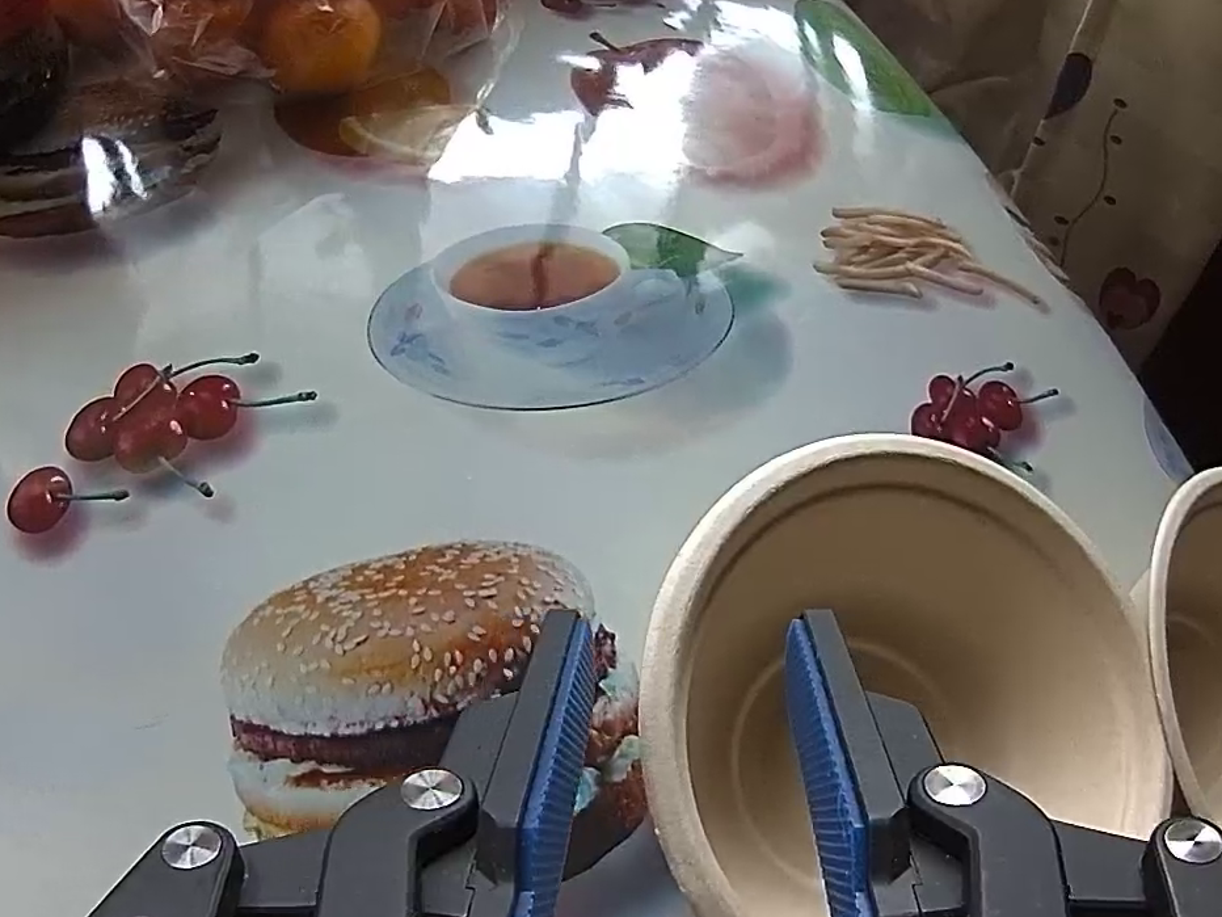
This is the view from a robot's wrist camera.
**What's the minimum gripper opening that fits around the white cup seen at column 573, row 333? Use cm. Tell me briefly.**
Maybe 6.9 cm.

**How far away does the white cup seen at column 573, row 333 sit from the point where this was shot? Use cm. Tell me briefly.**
Close to 22.9 cm.

